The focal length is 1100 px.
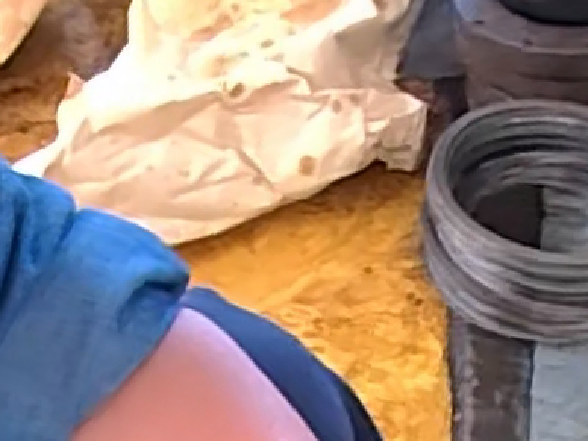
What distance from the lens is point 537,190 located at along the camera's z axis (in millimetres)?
1018

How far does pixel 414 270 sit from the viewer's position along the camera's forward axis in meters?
1.010

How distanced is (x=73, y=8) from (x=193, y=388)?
1.213 meters

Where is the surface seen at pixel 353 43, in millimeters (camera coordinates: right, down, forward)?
(59, -175, 1078)

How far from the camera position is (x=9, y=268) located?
1.042 feet

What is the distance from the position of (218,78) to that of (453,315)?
11.97 inches

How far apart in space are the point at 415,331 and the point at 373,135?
0.637 ft

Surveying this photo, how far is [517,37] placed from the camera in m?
0.971

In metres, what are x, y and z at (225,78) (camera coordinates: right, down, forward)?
(-0.063, -0.130, 1.003)

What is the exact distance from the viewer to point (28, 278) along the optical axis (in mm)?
317

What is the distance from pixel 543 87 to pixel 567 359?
0.262 metres

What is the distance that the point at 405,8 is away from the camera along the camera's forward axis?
3.719 feet

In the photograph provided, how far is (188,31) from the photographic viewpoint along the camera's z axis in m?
1.040

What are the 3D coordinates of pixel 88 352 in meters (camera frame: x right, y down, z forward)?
(-0.059, 0.038, 0.317)

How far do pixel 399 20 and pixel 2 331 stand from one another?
2.903 feet

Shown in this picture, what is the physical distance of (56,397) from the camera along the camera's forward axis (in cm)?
31.6

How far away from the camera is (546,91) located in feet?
3.268
